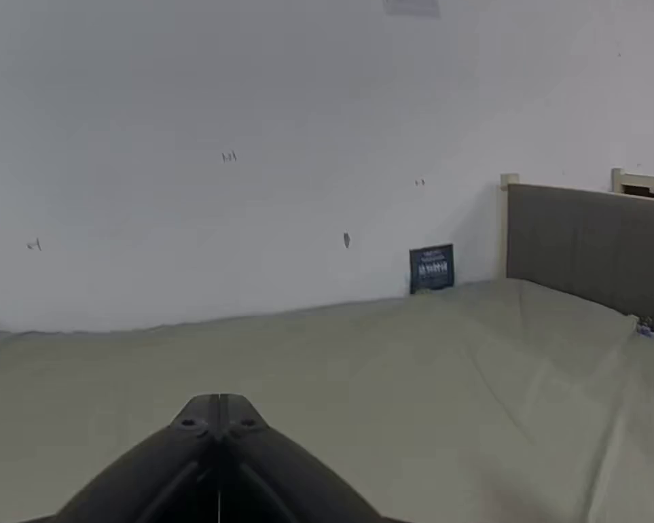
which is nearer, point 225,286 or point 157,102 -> Point 157,102.
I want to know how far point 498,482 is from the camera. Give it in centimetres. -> 47.1 centimetres.
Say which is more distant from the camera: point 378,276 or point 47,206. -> Point 378,276.
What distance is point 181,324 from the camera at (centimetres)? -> 102.9 centimetres.
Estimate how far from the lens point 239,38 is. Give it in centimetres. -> 100.0 centimetres.
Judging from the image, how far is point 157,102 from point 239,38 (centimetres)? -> 31.5 centimetres.
